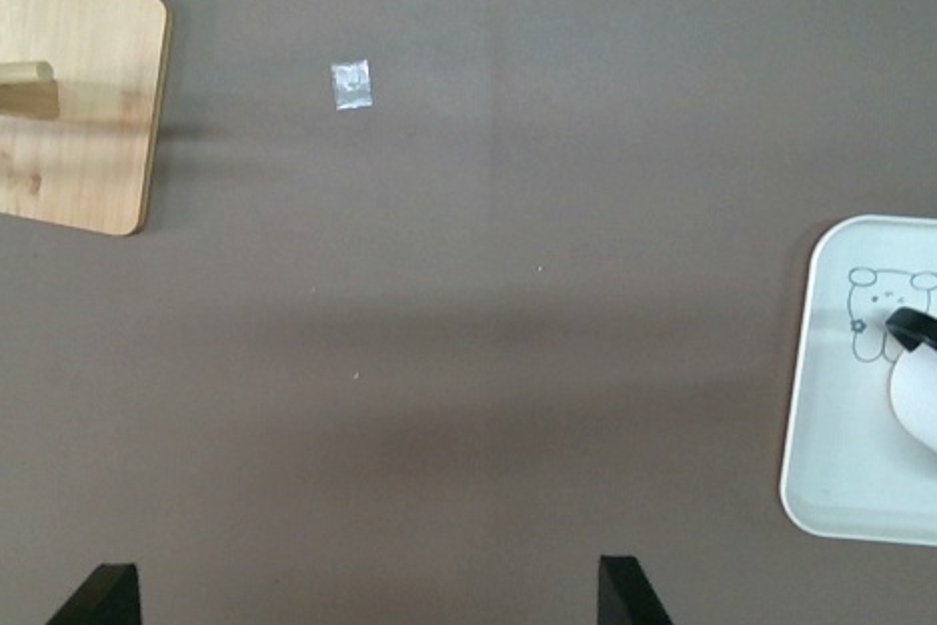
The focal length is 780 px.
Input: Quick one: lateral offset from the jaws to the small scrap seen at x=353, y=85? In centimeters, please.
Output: Approximately 3.6cm left.
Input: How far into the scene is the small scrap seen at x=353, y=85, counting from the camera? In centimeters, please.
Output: Its depth is about 51.4cm.
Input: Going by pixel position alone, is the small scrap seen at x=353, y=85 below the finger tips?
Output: No.
